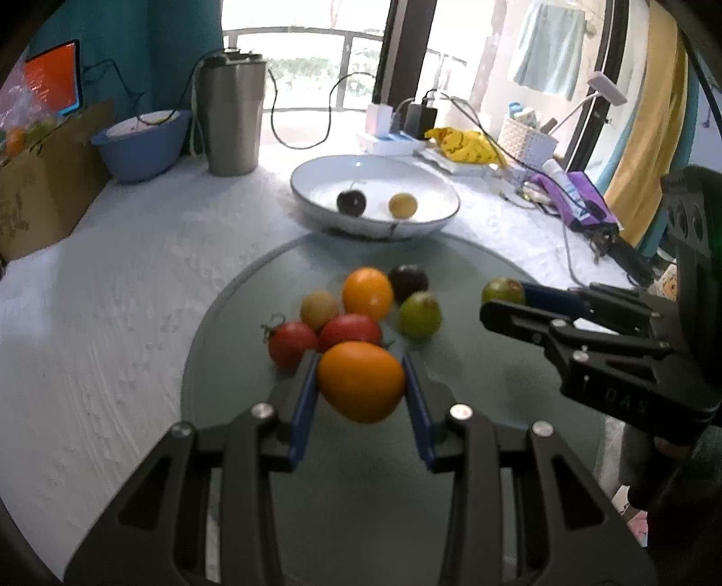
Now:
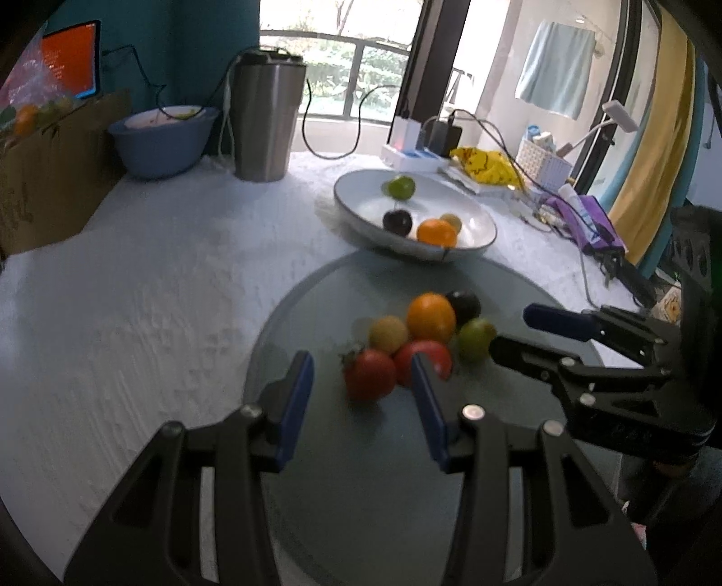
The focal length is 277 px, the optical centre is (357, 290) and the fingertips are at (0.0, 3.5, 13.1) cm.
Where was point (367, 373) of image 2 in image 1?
[288, 343]
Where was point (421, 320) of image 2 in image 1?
[354, 294]
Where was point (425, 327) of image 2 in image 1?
[358, 301]
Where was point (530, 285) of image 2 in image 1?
[501, 260]
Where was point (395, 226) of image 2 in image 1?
[348, 207]
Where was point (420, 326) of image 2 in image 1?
[353, 300]
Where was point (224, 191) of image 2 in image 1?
[196, 187]
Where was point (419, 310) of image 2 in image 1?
[353, 285]
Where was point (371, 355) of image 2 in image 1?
[293, 327]
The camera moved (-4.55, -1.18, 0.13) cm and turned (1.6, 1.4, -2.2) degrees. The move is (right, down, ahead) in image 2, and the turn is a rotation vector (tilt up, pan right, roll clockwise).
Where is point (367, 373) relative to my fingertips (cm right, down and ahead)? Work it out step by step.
Match in image 1: (288, 343)
Lens distortion: small
Corrected for the turn = (288, 343) rotated by (-1.6, -1.4, 2.2) degrees = (278, 349)
Parallax in x = 278 - 367 = -89 px
Pixels from centre = 278 - 357 = -79 px
Depth = (focal length × move right - pixels from centre × move ahead) / parallax = (277 × (-4.55) - (-79) × 0.13) / (-89) = (-1260.35 - (-10.27)) / (-89) = -1250.08 / (-89) = 14.0 cm
Right of the camera = (x - centre x) × depth / focal length = (367 - 357) × 14.0 / 277 = 0.5 cm
Down from the camera = (y - centre y) × depth / focal length = (373 - 290) × 14.0 / 277 = 4.2 cm
Offset = (right, down, depth) - fingertips = (0.5, 4.2, 14.0) - (0.0, 3.5, 13.1) = (0.5, 0.7, 0.9) cm
Between the fingers? maybe
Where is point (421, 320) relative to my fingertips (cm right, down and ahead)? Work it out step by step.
Match in image 1: (354, 294)
Lens distortion: small
Corrected for the turn = (354, 294) rotated by (-1.6, -1.4, 2.2) degrees = (347, 301)
Parallax in x = 347 - 421 = -74 px
Pixels from centre = 347 - 357 = -10 px
Depth = (focal length × move right - pixels from centre × move ahead) / parallax = (277 × (-4.55) - (-10) × 0.13) / (-74) = (-1260.35 - (-1.3)) / (-74) = -1259.05 / (-74) = 17.0 cm
Right of the camera = (x - centre x) × depth / focal length = (421 - 357) × 17.0 / 277 = 3.9 cm
Down from the camera = (y - centre y) × depth / focal length = (320 - 290) × 17.0 / 277 = 1.8 cm
Offset = (right, down, depth) - fingertips = (3.9, 1.8, 17.0) - (0.0, 3.5, 13.1) = (3.9, -1.7, 3.9) cm
Between the fingers? no
